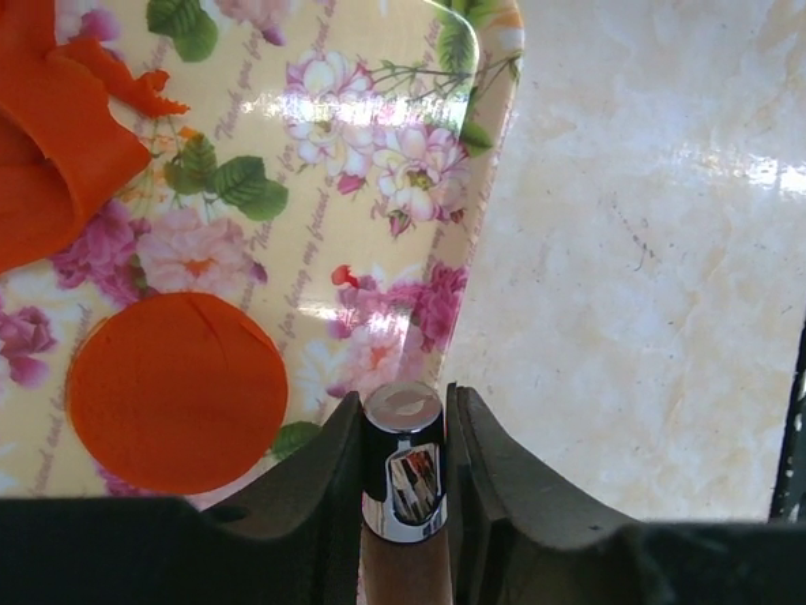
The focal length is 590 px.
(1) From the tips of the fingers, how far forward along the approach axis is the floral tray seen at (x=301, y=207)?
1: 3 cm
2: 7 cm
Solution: 2: 7 cm
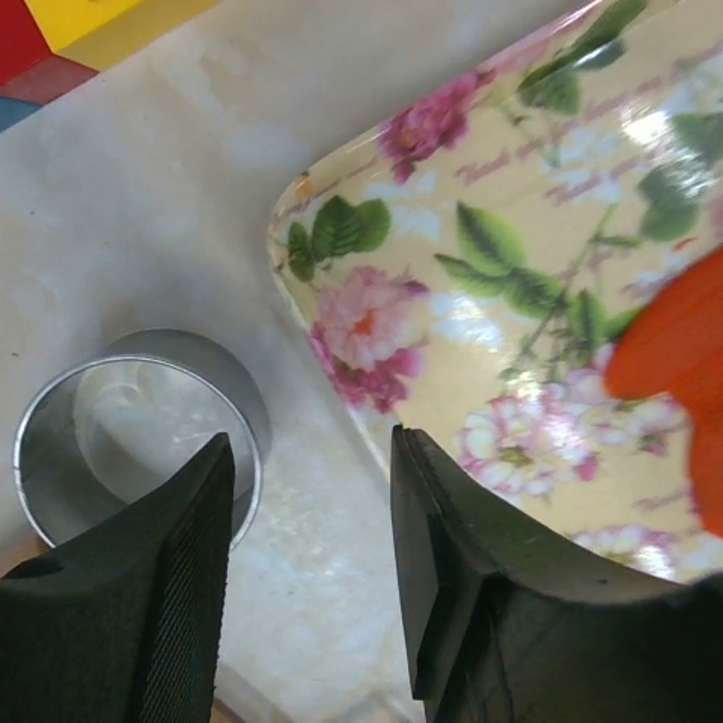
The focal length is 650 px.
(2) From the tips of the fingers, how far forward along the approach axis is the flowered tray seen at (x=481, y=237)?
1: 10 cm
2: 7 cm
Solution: 2: 7 cm
